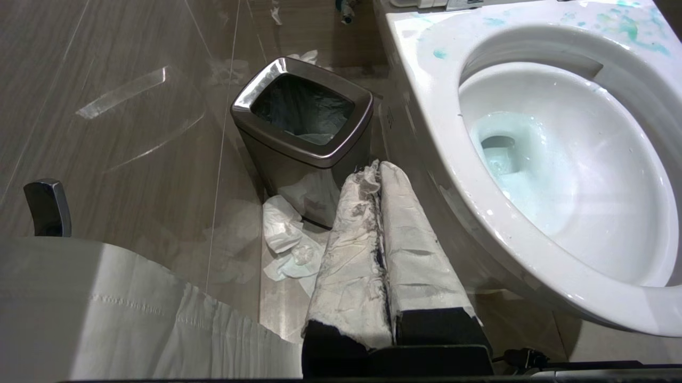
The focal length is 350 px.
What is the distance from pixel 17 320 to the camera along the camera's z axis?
0.131 meters

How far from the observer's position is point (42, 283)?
136mm

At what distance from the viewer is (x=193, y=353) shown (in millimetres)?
214

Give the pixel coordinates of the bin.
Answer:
[304, 123]
